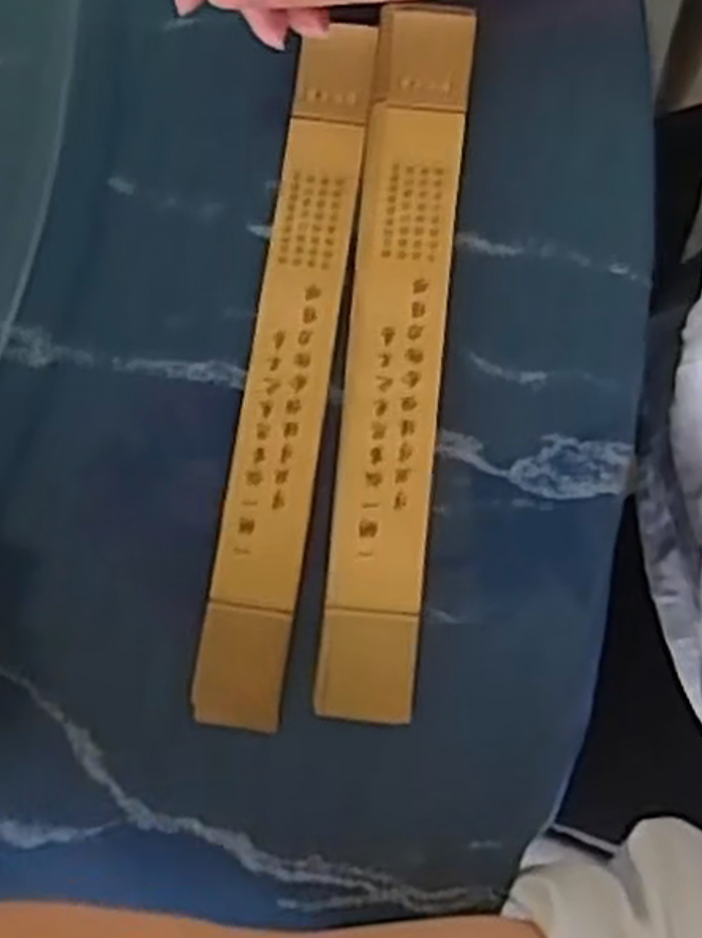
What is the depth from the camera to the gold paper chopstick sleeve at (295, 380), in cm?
43.3
